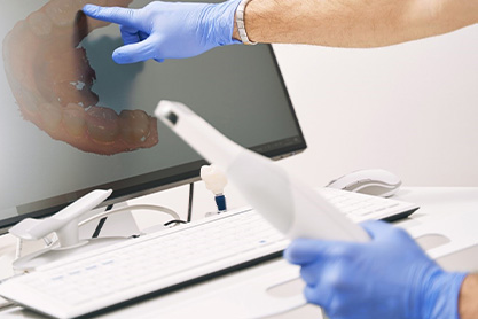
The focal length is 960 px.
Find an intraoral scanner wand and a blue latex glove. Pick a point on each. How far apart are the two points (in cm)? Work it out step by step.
Intraoral scanner wand: at (263, 181), depth ≈ 85.6 cm
Blue latex glove: at (169, 29), depth ≈ 130.6 cm
Difference in the image plane ≈ 19.3 cm
Depth difference = 130.6 − 85.6 = 45.0 cm
Straight-line distance = √(difference in the image plane² + depth difference²) = √(19.3² + 45.0²) = 49.0 cm
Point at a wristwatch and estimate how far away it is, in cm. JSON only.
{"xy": [242, 21], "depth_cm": 134.1}
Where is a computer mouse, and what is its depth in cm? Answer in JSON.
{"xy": [368, 183], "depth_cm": 125.3}
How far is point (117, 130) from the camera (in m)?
1.28
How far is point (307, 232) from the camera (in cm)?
87.4
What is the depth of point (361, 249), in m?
0.88
